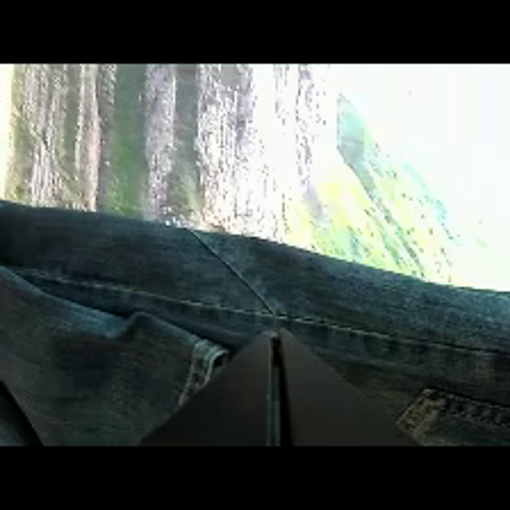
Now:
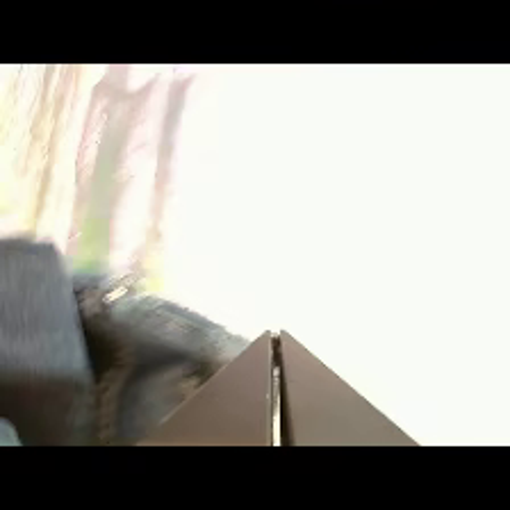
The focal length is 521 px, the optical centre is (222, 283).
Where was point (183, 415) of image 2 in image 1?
on the gripper
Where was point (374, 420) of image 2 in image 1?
on the gripper
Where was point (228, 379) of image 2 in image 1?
on the gripper
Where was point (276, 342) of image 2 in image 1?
on the gripper
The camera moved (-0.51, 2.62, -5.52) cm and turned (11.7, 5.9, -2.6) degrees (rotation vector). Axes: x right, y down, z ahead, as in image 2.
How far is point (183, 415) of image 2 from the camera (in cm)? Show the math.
Match in image 1: it moves with the camera, so can't triangulate
Depth by eye ≈ 10.8 cm
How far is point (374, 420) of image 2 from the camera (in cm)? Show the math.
Match in image 1: it moves with the camera, so can't triangulate
Depth by eye ≈ 10.6 cm
